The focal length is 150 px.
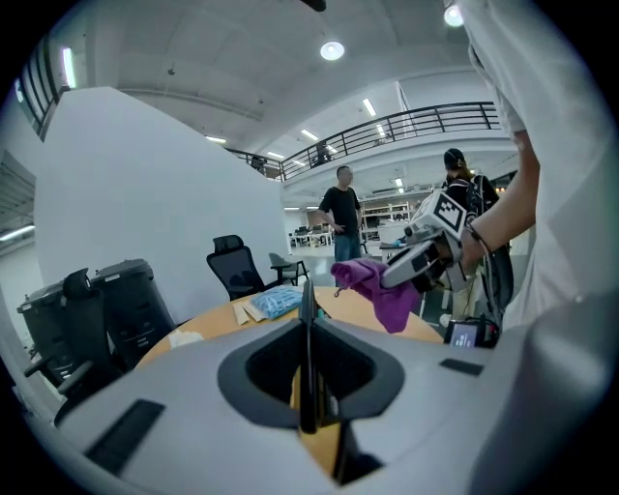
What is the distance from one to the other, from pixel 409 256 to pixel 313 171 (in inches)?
175.23

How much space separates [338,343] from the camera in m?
0.071

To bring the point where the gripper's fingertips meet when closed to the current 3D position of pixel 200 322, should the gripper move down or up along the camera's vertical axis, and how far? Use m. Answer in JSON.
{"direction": "down", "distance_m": 0.292}

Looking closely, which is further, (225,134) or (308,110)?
(225,134)

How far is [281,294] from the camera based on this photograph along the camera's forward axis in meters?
0.654

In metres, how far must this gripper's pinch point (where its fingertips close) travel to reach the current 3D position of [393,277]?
0.139

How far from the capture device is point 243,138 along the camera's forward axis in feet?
16.238

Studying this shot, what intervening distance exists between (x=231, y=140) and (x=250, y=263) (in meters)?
6.367

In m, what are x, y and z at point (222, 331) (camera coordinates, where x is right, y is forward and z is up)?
(-0.329, 0.474, -0.331)

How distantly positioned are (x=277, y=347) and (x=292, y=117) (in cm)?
584.8

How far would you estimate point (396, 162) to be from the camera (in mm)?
2827

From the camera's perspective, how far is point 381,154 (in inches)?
113.27

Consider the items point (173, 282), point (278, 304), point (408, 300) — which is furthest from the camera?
point (173, 282)

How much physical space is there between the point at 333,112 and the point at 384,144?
7.679 feet

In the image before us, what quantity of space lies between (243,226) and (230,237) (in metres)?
0.893

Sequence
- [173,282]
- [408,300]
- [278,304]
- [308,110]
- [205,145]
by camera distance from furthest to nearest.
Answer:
[308,110] → [205,145] → [173,282] → [278,304] → [408,300]

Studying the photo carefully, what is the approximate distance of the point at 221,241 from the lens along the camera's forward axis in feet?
4.375

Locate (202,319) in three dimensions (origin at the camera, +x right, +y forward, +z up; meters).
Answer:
(-0.490, 0.553, -0.343)

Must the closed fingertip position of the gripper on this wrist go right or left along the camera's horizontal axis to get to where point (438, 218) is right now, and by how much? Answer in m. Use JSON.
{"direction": "right", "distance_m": 0.190}

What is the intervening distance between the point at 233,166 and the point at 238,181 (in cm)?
26.2

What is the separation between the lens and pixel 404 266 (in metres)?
0.186

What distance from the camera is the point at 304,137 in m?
4.608

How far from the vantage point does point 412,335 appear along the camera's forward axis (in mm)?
328

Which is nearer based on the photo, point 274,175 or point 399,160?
point 399,160

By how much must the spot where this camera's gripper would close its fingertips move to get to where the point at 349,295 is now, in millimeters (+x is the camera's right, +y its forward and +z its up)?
(187, 538, -176)

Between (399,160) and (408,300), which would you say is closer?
(408,300)

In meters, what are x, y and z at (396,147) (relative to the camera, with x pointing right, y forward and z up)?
(1.974, 2.603, 2.213)
